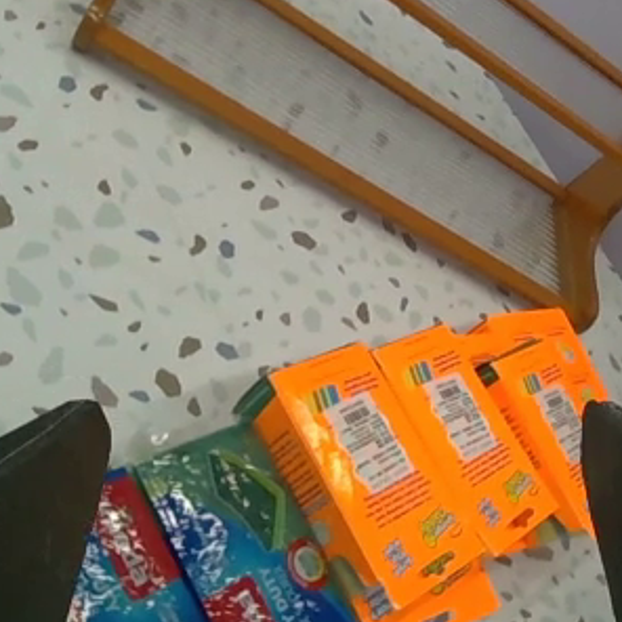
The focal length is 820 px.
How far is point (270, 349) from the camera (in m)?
0.540
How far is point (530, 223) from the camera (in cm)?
80.5
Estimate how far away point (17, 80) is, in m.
0.534
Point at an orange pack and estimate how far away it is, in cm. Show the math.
Position in the image: (463, 427)
Edge pixels: (412, 336), (527, 532)
Size in pixels = √((527 − 412)² + (532 − 336)²) = 227 px
True size ≈ 13.0 cm
Distance from the camera = focal length × true size / size in pixels = 820 × 13.0 / 227 = 47.0 cm
